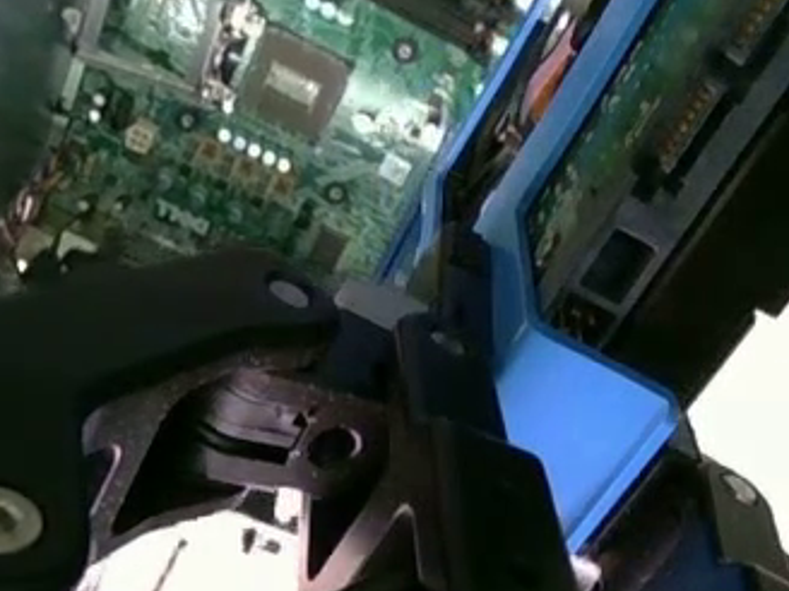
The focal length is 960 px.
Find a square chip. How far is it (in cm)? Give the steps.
Location: (297, 82)
Edges: (250, 63), (338, 107)
Span in pixels = √((338 − 250)² + (107 − 63)²) = 98 px
Physical span ≈ 4.3 cm
Distance = focal length × physical span ÷ span in pixels = 960 × 4.3 ÷ 98 = 42.1 cm
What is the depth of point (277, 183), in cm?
44.5
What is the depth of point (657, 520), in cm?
13.0
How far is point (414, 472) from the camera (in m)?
0.095
